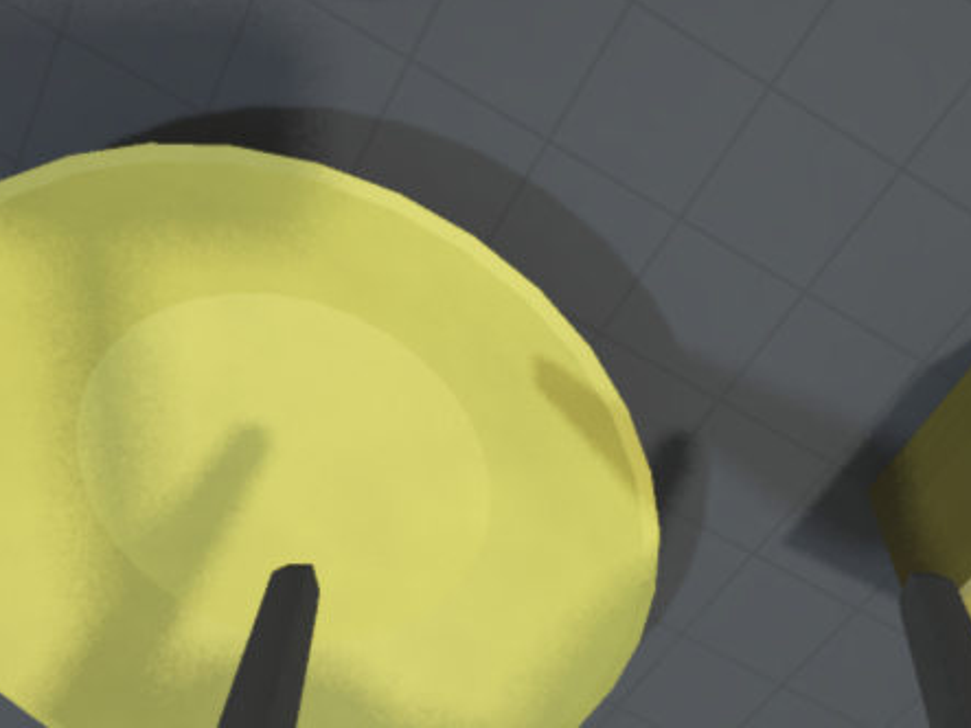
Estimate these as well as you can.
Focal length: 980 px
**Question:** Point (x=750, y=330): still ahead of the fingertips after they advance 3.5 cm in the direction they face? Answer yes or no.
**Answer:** yes

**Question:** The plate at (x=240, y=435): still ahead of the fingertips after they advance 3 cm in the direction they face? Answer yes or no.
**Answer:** yes

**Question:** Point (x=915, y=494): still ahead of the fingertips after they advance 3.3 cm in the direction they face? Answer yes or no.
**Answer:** yes

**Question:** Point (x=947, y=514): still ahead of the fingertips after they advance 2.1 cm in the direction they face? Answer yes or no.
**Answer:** yes

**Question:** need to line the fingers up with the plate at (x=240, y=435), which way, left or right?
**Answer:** left

